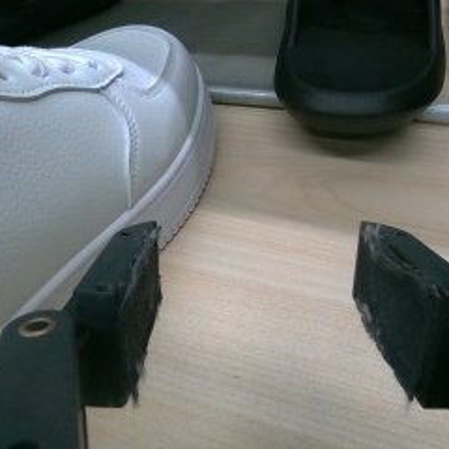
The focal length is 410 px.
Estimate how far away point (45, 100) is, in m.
0.14
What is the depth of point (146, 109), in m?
0.17
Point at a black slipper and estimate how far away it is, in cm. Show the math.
Location: (362, 53)
Edges: (275, 67), (444, 67)
Apparent size = 444 - 275 = 169 px
Actual size ≈ 8.9 cm
Distance = focal length * actual size / apparent size = 410 * 8.9 / 169 = 21.6 cm
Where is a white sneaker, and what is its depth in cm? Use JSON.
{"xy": [8, 150], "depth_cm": 11.7}
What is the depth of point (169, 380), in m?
0.14
